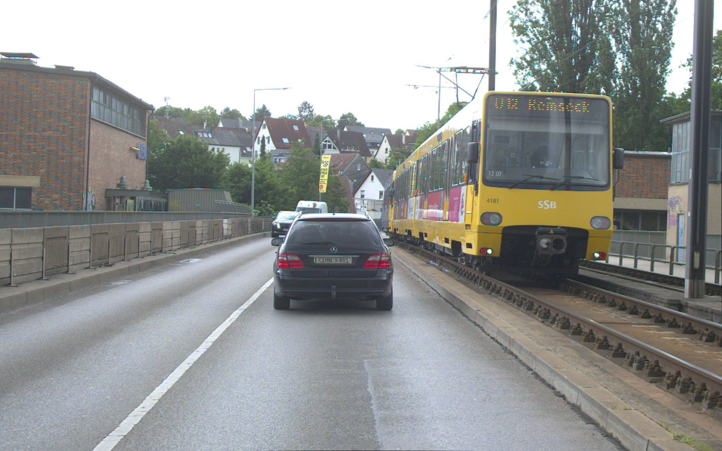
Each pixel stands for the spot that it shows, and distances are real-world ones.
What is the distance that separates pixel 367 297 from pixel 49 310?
16.0 feet

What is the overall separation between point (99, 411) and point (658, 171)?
6483cm

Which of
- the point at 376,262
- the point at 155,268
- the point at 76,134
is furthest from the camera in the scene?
the point at 76,134

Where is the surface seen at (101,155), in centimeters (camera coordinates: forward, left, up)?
(7289, 1452, 368)

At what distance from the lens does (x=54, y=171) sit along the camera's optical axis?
238 feet

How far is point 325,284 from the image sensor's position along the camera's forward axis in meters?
18.0

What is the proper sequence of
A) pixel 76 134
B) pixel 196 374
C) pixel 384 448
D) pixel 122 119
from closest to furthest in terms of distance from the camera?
pixel 384 448 → pixel 196 374 → pixel 76 134 → pixel 122 119

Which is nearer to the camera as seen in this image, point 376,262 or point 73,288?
point 376,262

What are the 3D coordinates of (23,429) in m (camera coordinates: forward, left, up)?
(9.00, 2.34, -1.45)

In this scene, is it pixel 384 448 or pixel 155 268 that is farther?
pixel 155 268

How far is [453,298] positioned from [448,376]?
10409mm

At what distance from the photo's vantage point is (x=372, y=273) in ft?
59.0

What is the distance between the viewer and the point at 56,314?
728 inches

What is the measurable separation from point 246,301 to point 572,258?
723 centimetres

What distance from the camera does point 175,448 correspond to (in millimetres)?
8333

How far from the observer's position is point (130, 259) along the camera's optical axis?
1182 inches

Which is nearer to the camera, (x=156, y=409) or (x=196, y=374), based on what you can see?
(x=156, y=409)

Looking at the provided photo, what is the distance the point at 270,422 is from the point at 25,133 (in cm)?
6584

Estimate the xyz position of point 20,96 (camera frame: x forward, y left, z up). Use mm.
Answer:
(72467, 19030, 6937)

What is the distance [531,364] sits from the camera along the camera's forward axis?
42.2ft

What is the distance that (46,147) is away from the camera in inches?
2852

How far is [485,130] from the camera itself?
80.1ft

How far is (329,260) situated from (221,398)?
7.46 metres
